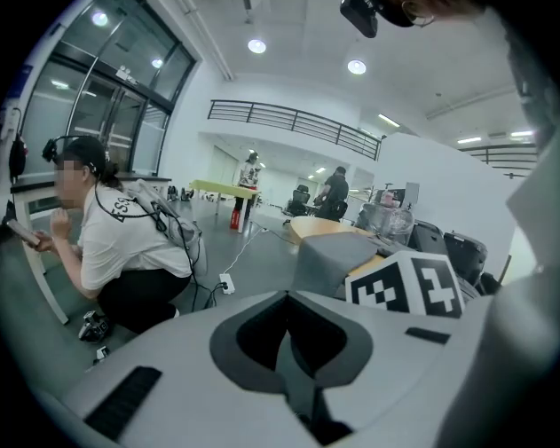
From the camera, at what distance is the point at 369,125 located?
479.0 centimetres

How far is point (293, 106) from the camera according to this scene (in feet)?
11.88

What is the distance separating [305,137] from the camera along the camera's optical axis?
3.72 m

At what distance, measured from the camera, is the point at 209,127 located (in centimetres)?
375.6

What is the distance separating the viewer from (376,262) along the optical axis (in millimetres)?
329

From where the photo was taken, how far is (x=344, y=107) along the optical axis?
3.53 m

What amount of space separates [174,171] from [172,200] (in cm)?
95.5

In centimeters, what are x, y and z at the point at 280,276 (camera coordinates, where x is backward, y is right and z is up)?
(-138.4, 0.8, -56.3)

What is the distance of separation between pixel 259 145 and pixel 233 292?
493.0 cm

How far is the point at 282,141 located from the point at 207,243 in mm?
3689

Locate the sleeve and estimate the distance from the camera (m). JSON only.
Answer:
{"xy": [330, 262], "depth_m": 0.260}

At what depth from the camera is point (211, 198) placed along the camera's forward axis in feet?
16.84

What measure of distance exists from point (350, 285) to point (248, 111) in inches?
210.63

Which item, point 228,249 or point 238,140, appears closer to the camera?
point 228,249

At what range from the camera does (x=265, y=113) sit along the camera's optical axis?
12.070 ft

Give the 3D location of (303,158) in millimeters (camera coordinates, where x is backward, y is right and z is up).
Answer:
(-4752, 866, 2502)

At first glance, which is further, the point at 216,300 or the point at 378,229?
the point at 378,229

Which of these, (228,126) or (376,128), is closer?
(228,126)
